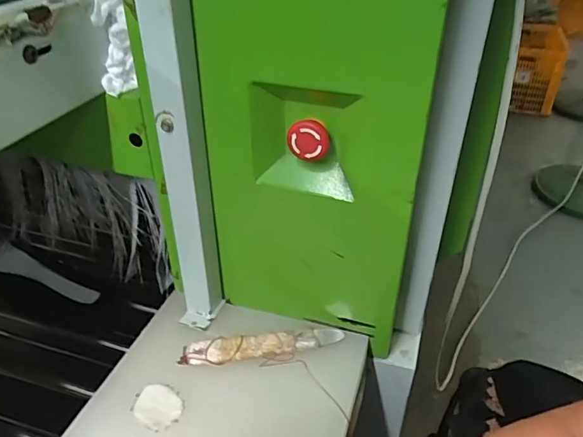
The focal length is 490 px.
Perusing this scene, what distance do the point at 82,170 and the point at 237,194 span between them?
0.201m

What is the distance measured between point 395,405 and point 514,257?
4.246 feet

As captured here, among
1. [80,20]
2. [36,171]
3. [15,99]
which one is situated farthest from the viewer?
[36,171]

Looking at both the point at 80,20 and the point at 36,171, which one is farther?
the point at 36,171

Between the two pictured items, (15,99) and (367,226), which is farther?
(367,226)

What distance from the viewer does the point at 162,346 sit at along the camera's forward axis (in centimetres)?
51.9

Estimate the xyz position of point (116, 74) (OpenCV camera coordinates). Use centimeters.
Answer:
(-15.9, -13.1, 45.7)

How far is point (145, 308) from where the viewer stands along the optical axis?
0.652 meters

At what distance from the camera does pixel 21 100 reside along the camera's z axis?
1.247 feet

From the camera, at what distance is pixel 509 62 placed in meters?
0.451

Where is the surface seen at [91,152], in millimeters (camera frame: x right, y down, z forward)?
(-213, -70, 536)

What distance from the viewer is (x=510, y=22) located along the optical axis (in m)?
0.412

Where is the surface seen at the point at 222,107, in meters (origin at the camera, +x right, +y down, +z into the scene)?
(-0.059, -0.095, 0.424)

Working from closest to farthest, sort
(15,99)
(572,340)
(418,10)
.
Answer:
(418,10), (15,99), (572,340)

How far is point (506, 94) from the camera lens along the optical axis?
1.573 feet

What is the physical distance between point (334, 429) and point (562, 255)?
1.595m

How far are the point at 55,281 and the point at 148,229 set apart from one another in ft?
0.462

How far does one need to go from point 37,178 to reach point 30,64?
238 millimetres

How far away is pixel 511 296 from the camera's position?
63.30 inches

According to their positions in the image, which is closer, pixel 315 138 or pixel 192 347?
pixel 315 138

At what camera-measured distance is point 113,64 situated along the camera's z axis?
451 mm

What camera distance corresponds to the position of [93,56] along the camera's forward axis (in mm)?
448

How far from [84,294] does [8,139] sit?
29.2 cm
